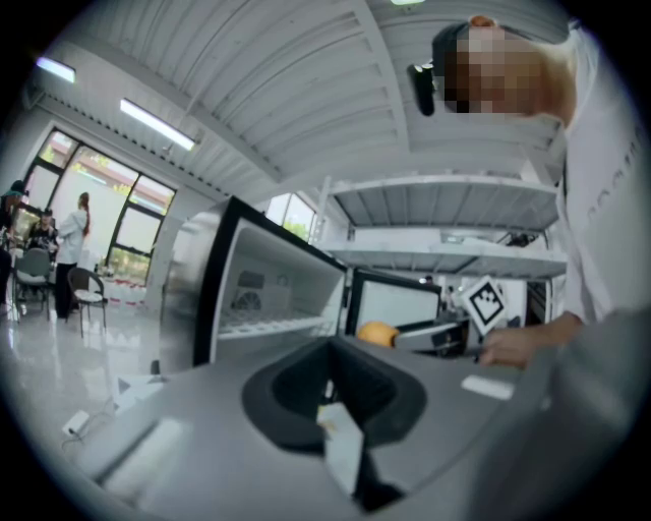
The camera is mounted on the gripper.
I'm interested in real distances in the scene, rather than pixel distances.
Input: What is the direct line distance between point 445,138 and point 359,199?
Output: 1378 mm
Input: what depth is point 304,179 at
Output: 2111 mm
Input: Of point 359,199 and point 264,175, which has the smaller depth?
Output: point 359,199
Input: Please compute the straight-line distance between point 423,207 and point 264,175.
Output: 2239 mm
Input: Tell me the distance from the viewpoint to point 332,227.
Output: 5075 mm
